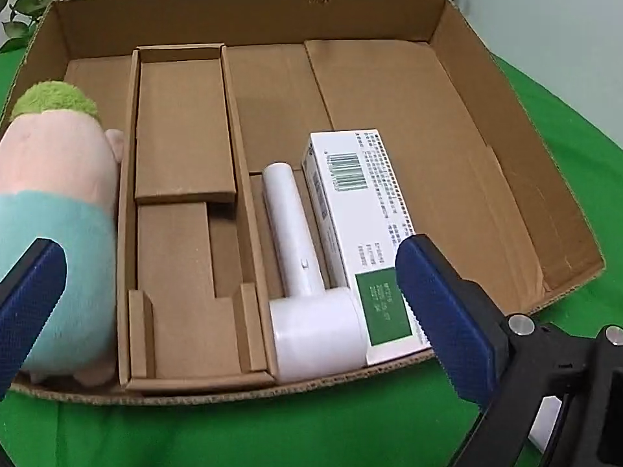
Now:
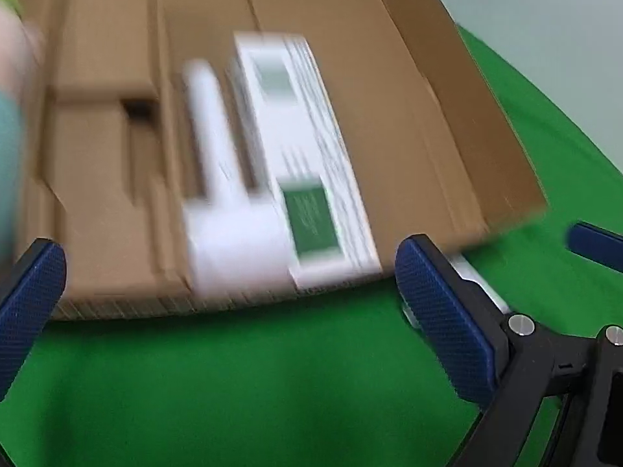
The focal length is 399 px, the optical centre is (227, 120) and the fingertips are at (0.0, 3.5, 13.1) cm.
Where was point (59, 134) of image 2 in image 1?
[144, 235]
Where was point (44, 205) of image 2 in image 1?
[139, 310]
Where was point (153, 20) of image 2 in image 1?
[227, 118]
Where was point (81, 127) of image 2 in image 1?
[165, 227]
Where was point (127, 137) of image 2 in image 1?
[208, 235]
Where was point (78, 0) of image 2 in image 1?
[153, 98]
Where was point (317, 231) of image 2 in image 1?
[389, 317]
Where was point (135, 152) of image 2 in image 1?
[216, 248]
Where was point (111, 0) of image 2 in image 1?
[184, 98]
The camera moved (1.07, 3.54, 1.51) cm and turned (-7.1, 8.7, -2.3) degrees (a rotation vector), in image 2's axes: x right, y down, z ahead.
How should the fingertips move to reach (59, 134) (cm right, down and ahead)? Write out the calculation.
In image 1: (144, 235)
Lens distortion: too large to triangulate
Depth by eye ≈ 24.4 cm
Right of the camera ≈ -11.0 cm
Down from the camera ≈ 0.9 cm
Offset = (right, down, depth) - fingertips = (-11.0, 0.9, 24.4) - (0.0, 3.5, 13.1) = (-11.0, -2.6, 11.3) cm
Between the fingers? no
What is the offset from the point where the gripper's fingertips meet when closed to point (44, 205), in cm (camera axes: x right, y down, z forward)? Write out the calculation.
In image 1: (139, 310)
Lens distortion: too large to triangulate
Depth by eye ≈ 19.1 cm
Right of the camera ≈ -9.7 cm
Down from the camera ≈ 4.5 cm
Offset = (right, down, depth) - fingertips = (-9.7, 4.5, 19.1) - (0.0, 3.5, 13.1) = (-9.7, 1.0, 6.0) cm
Between the fingers? no
